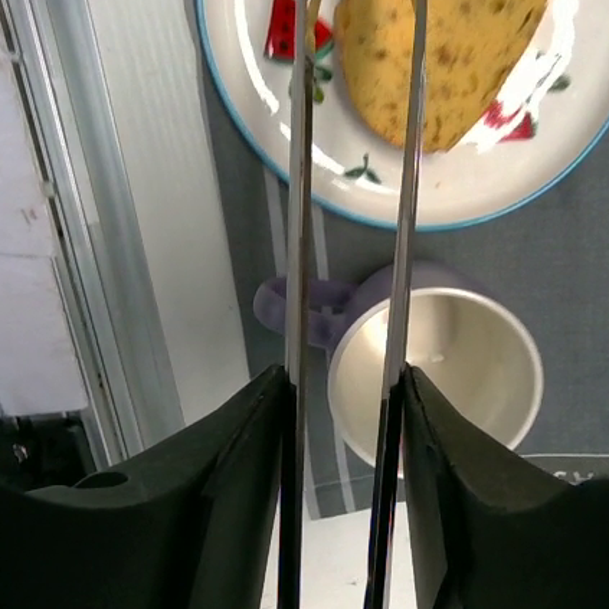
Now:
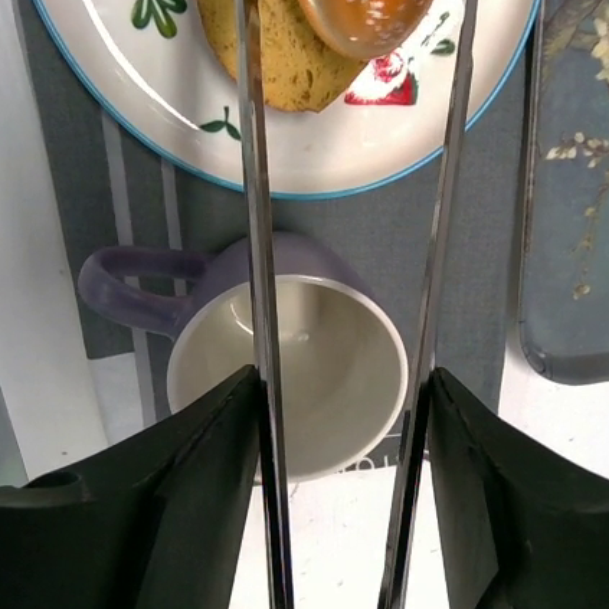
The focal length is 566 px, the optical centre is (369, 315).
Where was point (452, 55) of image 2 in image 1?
[567, 90]
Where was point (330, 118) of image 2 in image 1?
[457, 157]
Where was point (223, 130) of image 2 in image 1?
[363, 175]
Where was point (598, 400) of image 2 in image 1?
out of view
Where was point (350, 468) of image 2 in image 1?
hidden
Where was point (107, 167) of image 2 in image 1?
[268, 215]
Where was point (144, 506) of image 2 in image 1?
on the gripper
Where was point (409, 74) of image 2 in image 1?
[527, 111]
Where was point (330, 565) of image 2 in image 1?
hidden
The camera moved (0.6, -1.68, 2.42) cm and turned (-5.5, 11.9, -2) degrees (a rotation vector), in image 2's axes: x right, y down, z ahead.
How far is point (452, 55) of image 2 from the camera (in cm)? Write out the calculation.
In image 1: (567, 90)
Lens distortion: small
Without the rotation = (567, 90) rotated by (5.5, -11.9, 2) degrees = (456, 43)
Shift in y = 43 - 55 = -12 px
Pixels from centre = 43 - 315 = -272 px
Depth = (focal length × move down - pixels from centre × move ahead) / shift = (566 × (-1.68) - (-272) × 2.42) / (-12) = (-950.88 - (-658.24)) / (-12) = -292.64 / (-12) = 24.4 cm
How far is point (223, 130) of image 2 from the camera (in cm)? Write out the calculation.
In image 1: (363, 175)
Lens distortion: small
Without the rotation = (363, 175) rotated by (5.5, -11.9, 2) degrees = (248, 109)
Shift in x = 248 - 223 = 25 px
Pixels from centre = 248 - 369 = -121 px
Depth = (focal length × move right - pixels from centre × move ahead) / shift = (566 × 0.6 - (-121) × 2.42) / 25 = (339.6 - (-292.82)) / 25 = 632.42 / 25 = 25.3 cm
